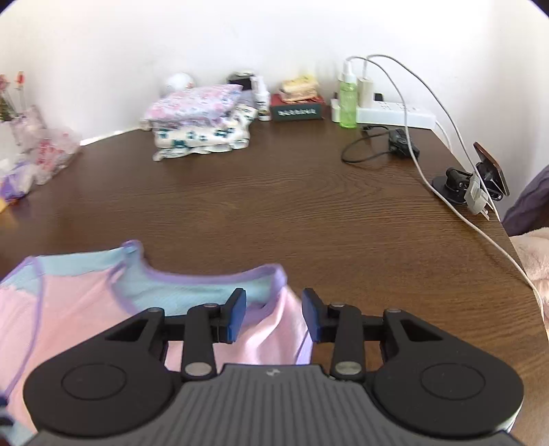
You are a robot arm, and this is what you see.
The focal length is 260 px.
Q: Find the depth of the surface at (177, 298). A rough figure will do.
A: 215 mm.
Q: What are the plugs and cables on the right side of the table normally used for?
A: Supplying electrical power
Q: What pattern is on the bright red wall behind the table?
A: The wall is white and plain, not red.
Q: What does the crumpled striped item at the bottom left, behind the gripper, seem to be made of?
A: Fabric
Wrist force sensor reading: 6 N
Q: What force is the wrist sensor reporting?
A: The wrist sensor is reporting a force of 6 N.
